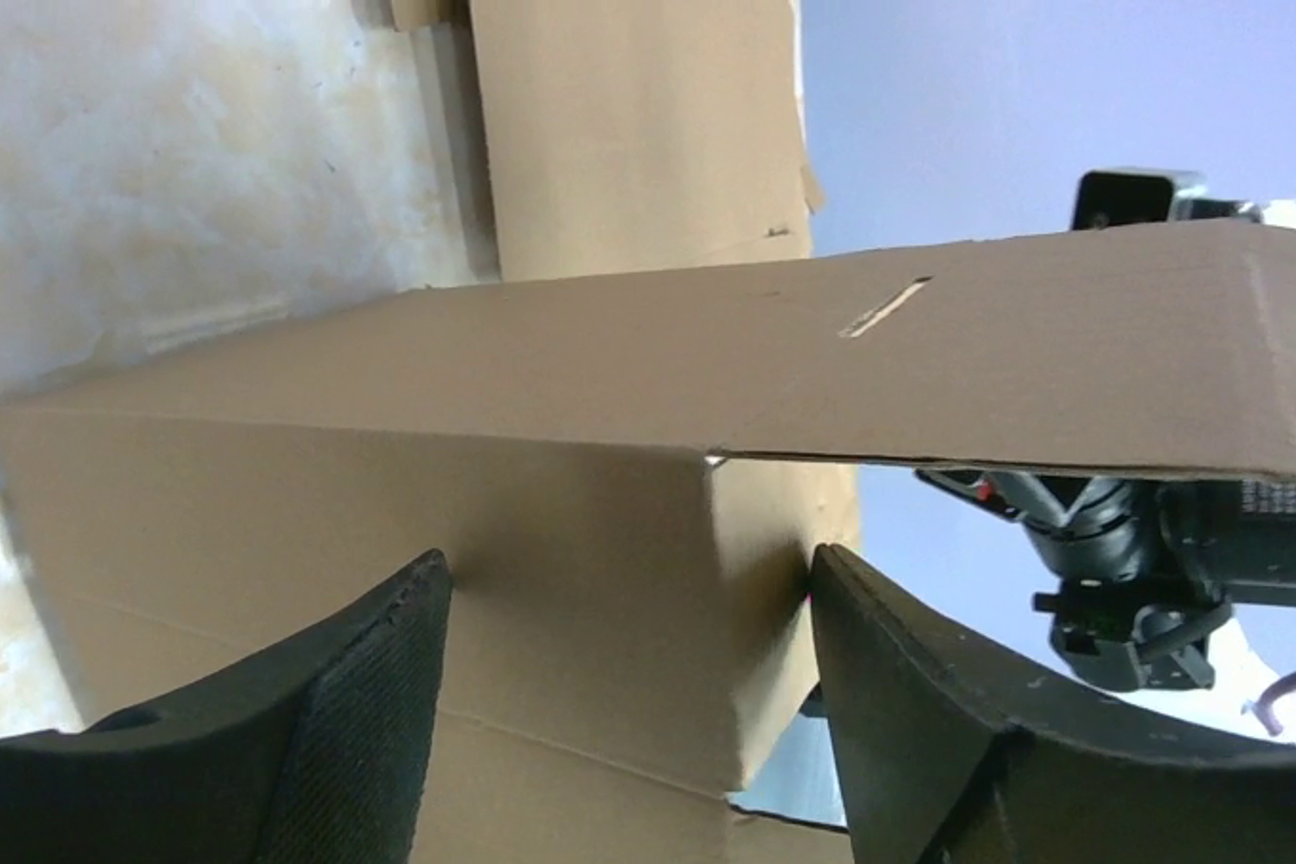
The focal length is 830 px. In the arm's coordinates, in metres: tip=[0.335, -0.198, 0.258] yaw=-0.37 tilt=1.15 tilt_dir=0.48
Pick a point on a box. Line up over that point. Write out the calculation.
Box: pixel (585, 429)
Where the gripper would land: (635, 563)
Offset right in the picture ≈ -0.017 m
Offset up in the picture ≈ 0.025 m
Picture right, in the arm's axes = (cos(yaw), sin(yaw)) = (cos(-0.37), sin(-0.37)) = (0.932, -0.362)
Picture up, in the arm's axes = (-sin(yaw), cos(yaw)) = (0.362, 0.932)
Move = offset right × picture right + offset up × picture up = -0.017 × (0.932, -0.362) + 0.025 × (0.362, 0.932) = (-0.007, 0.029) m
Target = tip + move = (0.335, -0.198) + (-0.007, 0.029) = (0.328, -0.169) m
Distance to move = √((-0.007)² + 0.029²) = 0.030 m
Lined up before the move (within 0.02 m)? 0.030 ≥ 0.02, so no
